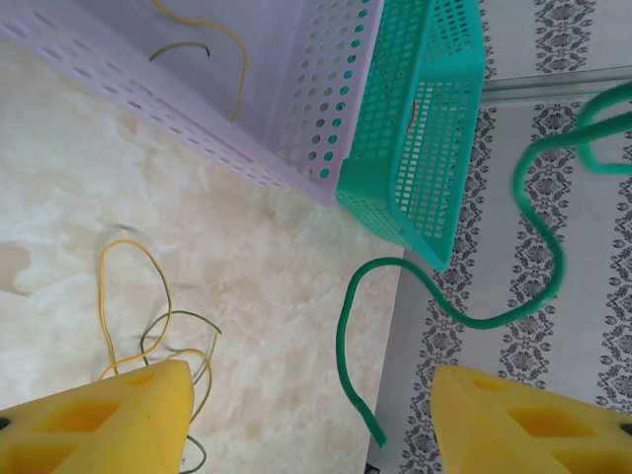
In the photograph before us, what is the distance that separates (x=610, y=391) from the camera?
56.5 centimetres

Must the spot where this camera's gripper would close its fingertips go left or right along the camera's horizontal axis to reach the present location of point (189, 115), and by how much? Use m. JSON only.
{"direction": "left", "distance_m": 0.055}

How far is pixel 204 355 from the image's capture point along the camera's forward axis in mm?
311

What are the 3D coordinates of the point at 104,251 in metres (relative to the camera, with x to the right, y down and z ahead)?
(-0.123, 0.007, 0.232)

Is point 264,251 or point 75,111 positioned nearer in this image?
point 75,111

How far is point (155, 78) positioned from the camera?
0.159 meters

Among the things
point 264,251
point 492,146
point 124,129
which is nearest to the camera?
point 124,129

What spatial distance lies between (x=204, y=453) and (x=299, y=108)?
0.304 m

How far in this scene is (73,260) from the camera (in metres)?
0.219

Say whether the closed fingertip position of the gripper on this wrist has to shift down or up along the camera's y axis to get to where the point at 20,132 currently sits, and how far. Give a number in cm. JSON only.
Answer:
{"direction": "up", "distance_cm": 8.8}

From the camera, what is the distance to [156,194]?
0.851 feet

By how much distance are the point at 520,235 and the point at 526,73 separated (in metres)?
0.287

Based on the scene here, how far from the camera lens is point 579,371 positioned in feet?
1.932

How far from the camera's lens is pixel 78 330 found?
8.86 inches

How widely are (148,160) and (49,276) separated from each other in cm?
9.1

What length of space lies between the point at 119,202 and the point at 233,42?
0.153m

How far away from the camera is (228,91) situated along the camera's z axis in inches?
11.78

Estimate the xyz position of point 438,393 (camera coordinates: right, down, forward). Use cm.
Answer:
(3.0, 3.5, 8.9)

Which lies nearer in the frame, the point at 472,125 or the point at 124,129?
the point at 124,129

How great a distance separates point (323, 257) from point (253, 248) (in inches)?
4.93

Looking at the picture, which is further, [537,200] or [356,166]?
[537,200]

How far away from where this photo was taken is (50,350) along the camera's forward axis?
8.41 inches

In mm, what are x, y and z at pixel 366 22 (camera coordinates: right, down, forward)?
(48, -183, 324)

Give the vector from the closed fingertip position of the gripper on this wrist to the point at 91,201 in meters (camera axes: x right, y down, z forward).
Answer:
(-0.127, -0.056, 0.130)

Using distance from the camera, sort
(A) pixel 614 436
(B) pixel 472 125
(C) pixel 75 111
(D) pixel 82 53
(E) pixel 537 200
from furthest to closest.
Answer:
(E) pixel 537 200 → (B) pixel 472 125 → (C) pixel 75 111 → (D) pixel 82 53 → (A) pixel 614 436

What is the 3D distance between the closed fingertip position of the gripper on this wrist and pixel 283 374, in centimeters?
33.8

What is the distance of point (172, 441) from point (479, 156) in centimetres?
76.8
